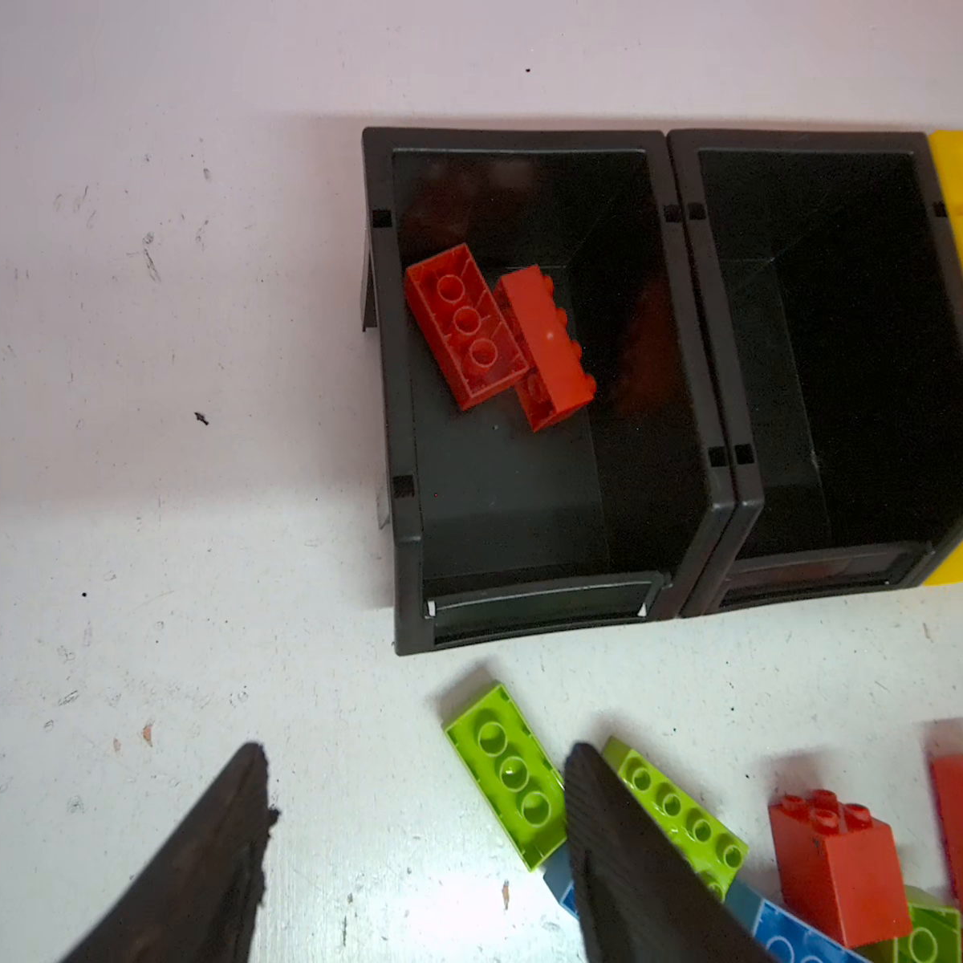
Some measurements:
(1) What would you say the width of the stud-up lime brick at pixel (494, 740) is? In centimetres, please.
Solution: 3.1
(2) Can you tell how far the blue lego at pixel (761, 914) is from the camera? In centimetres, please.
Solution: 22.1
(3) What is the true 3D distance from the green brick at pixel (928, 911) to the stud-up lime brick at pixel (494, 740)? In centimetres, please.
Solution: 19.9
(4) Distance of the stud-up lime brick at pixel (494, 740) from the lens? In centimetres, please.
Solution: 23.4
